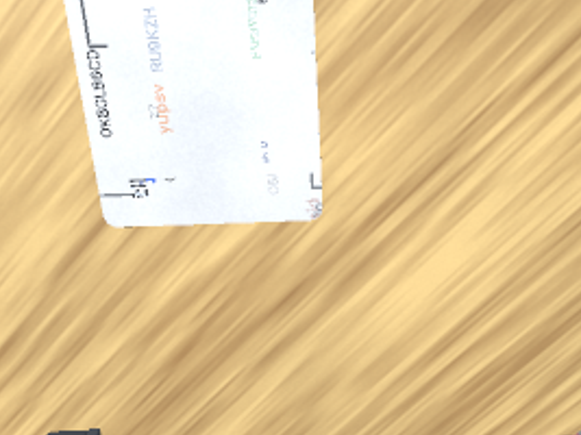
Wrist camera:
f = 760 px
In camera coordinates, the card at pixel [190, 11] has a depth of 17.4 centimeters.
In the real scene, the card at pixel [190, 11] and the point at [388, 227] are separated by 6.8 centimeters, point to point.
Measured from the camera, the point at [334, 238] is 19.2 centimeters away.
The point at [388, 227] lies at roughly 19.0 centimeters from the camera.
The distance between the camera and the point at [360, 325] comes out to 20.0 centimeters.
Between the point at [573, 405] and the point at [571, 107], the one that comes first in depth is the point at [571, 107].
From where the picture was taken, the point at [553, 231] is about 18.8 centimeters away.
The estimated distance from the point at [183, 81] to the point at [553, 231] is 9.6 centimeters.
